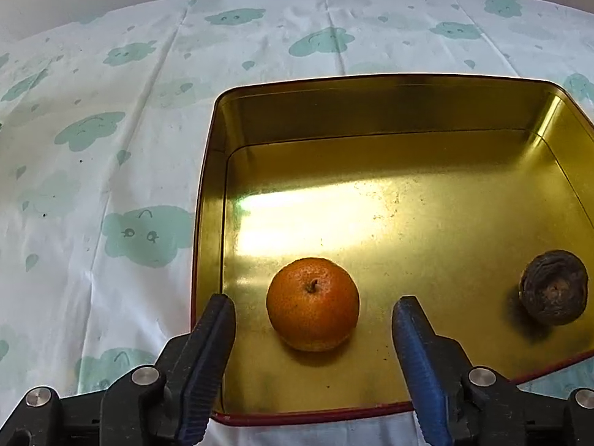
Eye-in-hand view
Seen through the front of a slide of this image, which side holds the dark wrinkly fruit at x=553, y=287, left or right?
Right.
A hand reaching in from which edge of the photo is less likely to knock the dark wrinkly fruit at x=553, y=287, left or right?
Left.
